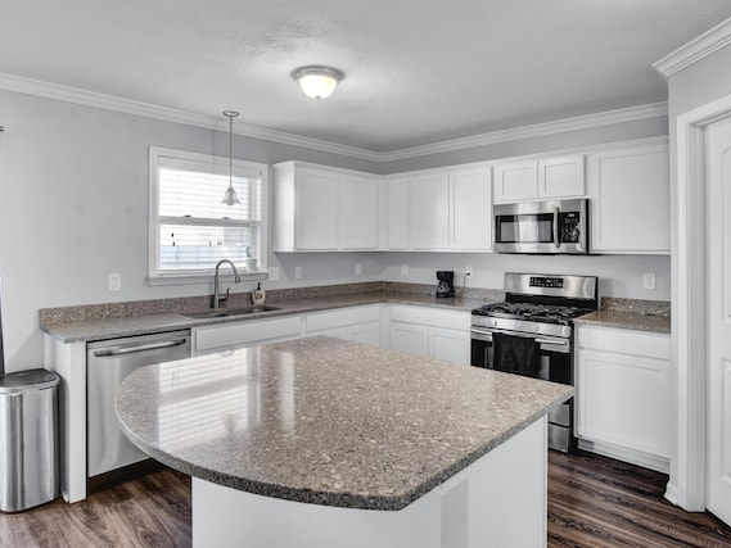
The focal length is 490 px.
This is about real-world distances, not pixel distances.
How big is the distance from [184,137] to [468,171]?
2330 millimetres

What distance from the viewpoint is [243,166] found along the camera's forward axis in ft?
13.7

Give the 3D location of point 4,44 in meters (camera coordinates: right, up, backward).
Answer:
(-1.83, 1.17, -2.52)

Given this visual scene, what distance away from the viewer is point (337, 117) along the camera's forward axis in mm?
3894

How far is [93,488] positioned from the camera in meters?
2.90

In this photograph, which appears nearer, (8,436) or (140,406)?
(140,406)

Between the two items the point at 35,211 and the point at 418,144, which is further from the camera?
the point at 418,144

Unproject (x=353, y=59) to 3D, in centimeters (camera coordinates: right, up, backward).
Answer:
(-6, 117, -270)

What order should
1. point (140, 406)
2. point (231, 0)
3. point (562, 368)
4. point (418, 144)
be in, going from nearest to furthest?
point (140, 406), point (231, 0), point (562, 368), point (418, 144)

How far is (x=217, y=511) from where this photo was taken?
1.56 meters

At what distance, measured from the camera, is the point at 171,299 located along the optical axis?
12.3ft

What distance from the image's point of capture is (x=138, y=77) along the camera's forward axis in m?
2.97

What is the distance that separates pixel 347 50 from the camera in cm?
258

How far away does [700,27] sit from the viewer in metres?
2.29

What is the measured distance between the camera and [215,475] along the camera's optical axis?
1.04 meters

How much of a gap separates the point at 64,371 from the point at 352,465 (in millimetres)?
2440

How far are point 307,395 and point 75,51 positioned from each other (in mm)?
2304

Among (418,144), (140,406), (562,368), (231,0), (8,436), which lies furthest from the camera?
(418,144)

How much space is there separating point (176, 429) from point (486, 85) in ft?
9.00

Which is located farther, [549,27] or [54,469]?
[54,469]

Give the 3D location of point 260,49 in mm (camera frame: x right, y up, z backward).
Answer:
(-549, 1172, -2576)

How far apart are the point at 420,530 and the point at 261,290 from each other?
332 centimetres

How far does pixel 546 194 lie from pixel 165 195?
2.90m
